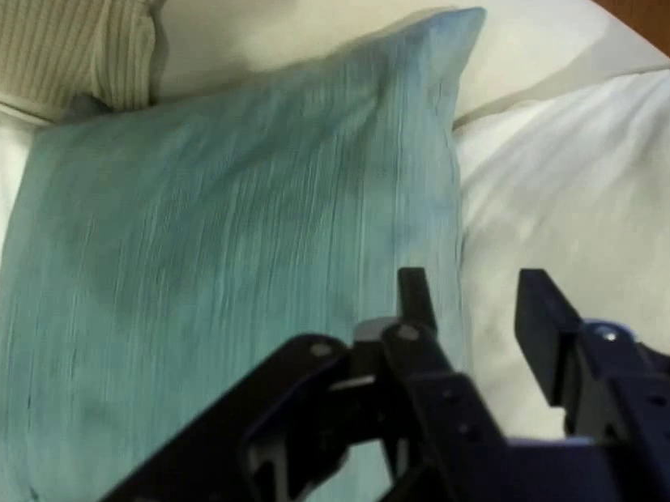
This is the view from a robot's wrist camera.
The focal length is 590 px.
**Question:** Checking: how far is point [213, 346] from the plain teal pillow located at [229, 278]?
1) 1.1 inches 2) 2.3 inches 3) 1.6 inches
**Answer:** 3) 1.6 inches

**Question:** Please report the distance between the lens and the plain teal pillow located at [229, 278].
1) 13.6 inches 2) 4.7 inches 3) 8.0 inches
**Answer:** 1) 13.6 inches

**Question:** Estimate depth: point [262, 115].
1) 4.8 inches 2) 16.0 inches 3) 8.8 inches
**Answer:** 2) 16.0 inches

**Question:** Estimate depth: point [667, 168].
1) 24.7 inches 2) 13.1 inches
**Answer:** 2) 13.1 inches

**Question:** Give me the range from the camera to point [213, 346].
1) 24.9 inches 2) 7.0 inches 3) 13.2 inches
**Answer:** 3) 13.2 inches

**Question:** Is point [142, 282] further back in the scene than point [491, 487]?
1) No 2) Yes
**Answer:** 2) Yes

